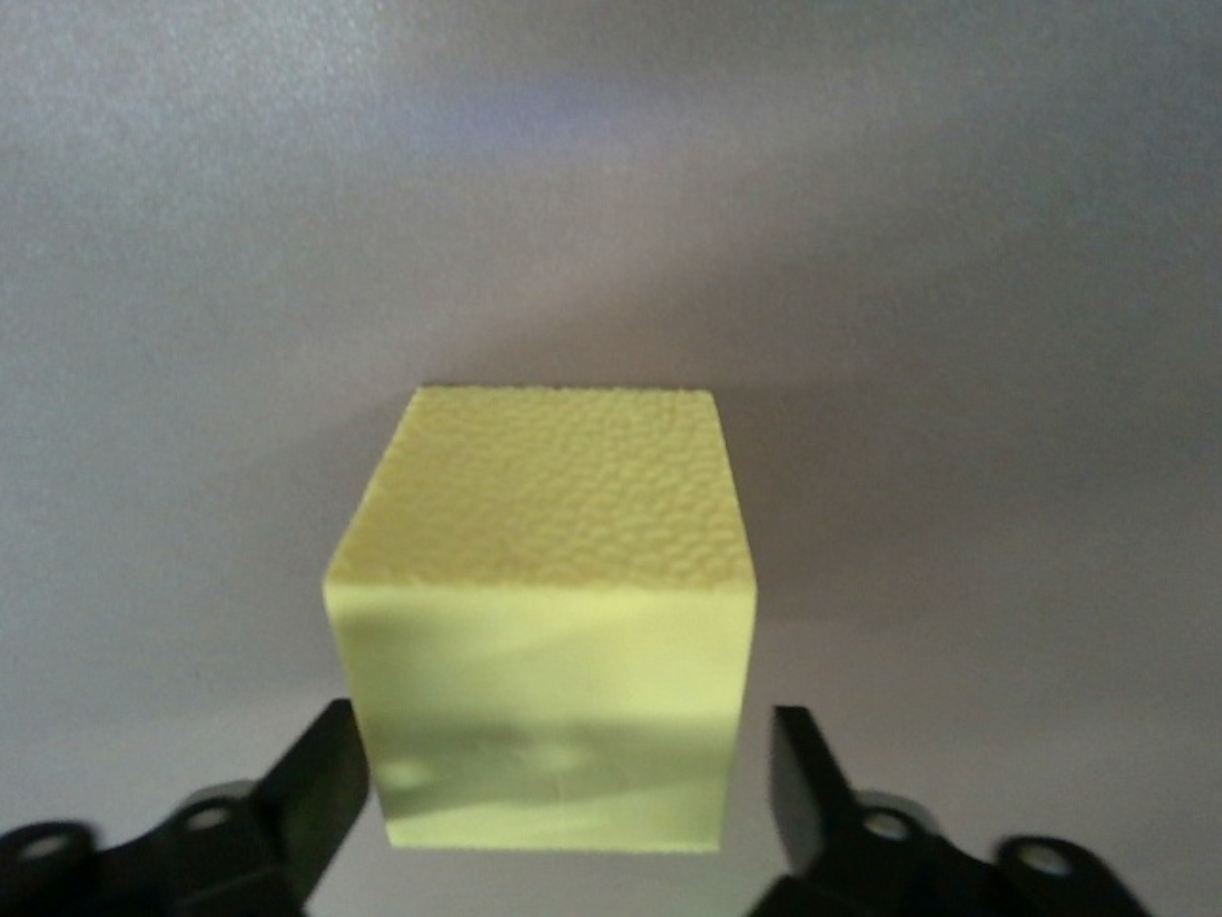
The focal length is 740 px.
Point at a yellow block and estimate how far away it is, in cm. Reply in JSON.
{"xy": [541, 583], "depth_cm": 10.1}
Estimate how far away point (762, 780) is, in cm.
21.9
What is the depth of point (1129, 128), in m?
0.123
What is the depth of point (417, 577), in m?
0.101
